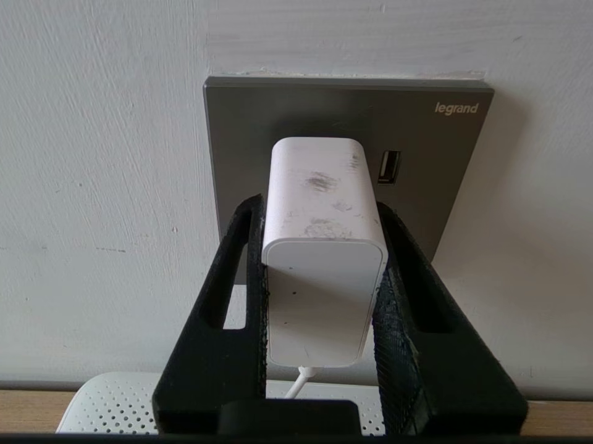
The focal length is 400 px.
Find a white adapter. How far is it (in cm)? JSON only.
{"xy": [324, 259], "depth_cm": 9.8}
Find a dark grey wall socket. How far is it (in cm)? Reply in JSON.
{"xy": [440, 160], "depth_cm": 13.1}
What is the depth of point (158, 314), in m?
0.201
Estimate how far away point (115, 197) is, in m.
0.154
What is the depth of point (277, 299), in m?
0.108
